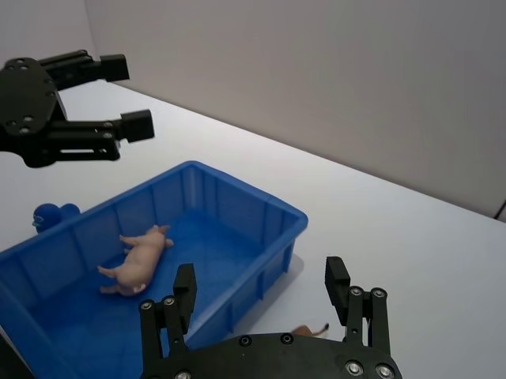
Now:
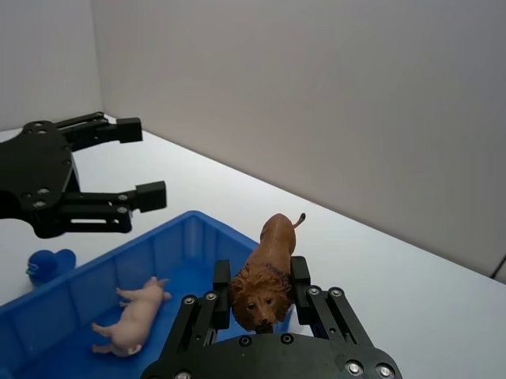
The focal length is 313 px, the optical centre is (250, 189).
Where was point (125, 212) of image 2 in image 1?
[110, 138]
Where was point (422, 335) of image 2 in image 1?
[421, 272]
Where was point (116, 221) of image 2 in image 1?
[104, 150]
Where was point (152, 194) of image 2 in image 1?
[138, 122]
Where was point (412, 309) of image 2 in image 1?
[411, 249]
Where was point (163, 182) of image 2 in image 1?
[148, 111]
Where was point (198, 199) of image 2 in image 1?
[197, 155]
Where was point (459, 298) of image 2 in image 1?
[459, 238]
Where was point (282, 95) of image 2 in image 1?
[278, 44]
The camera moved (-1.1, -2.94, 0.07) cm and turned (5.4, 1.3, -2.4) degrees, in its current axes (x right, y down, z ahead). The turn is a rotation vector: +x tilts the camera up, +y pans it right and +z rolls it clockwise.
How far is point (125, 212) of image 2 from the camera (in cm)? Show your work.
Match in image 1: (110, 138)
Lens distortion: small
Without the rotation = (110, 138) rotated by (-5.4, -1.3, 2.4) degrees = (105, 162)
Shift in y = 162 - 212 = -50 px
Pixels from centre = 162 - 189 = -27 px
Depth = (focal length × move down - pixels from centre × move ahead) / shift = (313 × (-2.94) - (-27) × 0.07) / (-50) = (-920.22 - (-1.89)) / (-50) = -918.33 / (-50) = 18.4 cm
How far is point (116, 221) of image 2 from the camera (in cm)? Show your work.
Match in image 1: (104, 150)
Lens distortion: small
Without the rotation = (104, 150) rotated by (-5.4, -1.3, 2.4) degrees = (98, 173)
Shift in y = 173 - 221 = -48 px
Pixels from centre = 173 - 189 = -16 px
Depth = (focal length × move down - pixels from centre × move ahead) / shift = (313 × (-2.94) - (-16) × 0.07) / (-48) = (-920.22 - (-1.12)) / (-48) = -919.1 / (-48) = 19.1 cm
